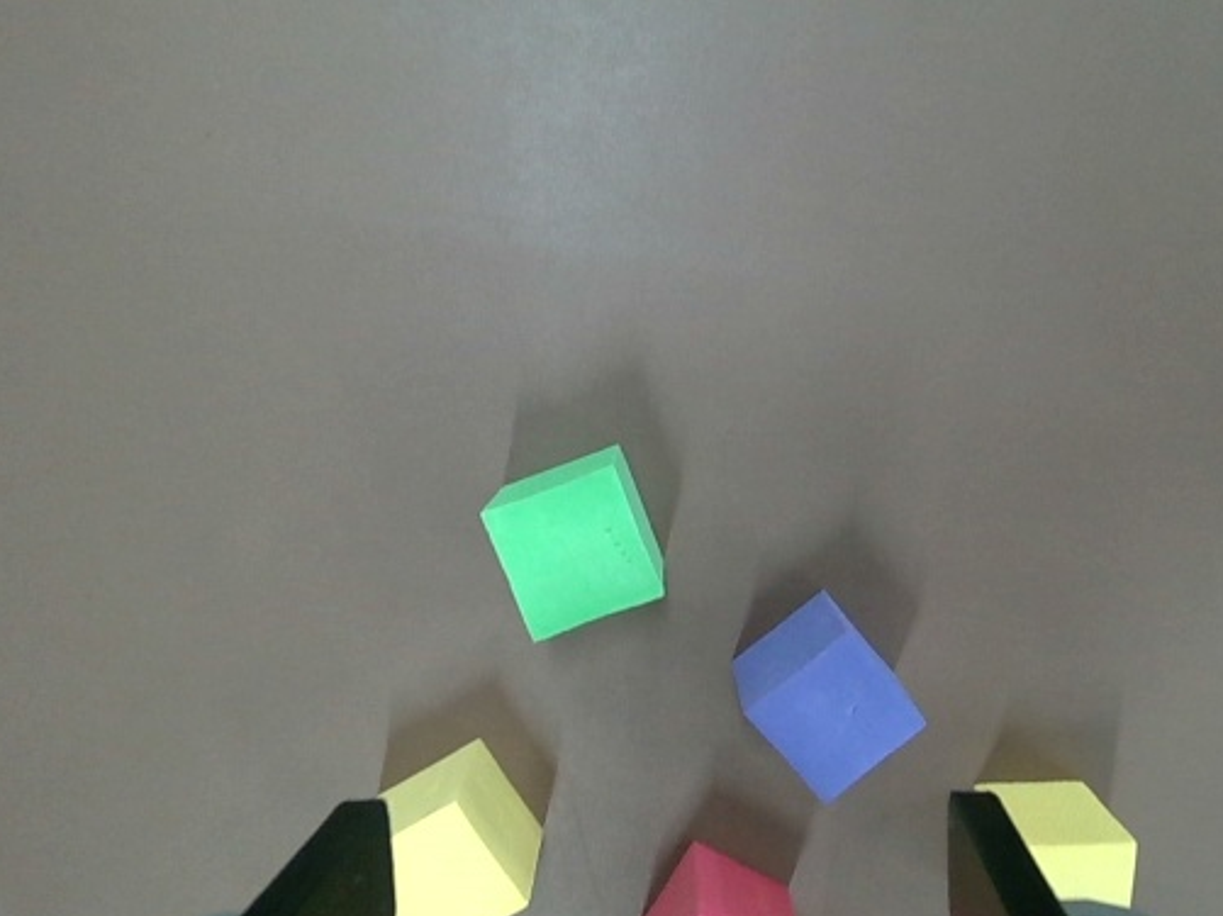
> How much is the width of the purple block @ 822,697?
about 6.0 centimeters
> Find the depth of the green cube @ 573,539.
about 39.6 centimeters
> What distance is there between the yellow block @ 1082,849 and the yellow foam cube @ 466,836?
about 28.3 centimeters
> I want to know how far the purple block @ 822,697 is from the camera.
about 41.8 centimeters
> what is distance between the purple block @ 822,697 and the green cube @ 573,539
about 13.0 centimeters
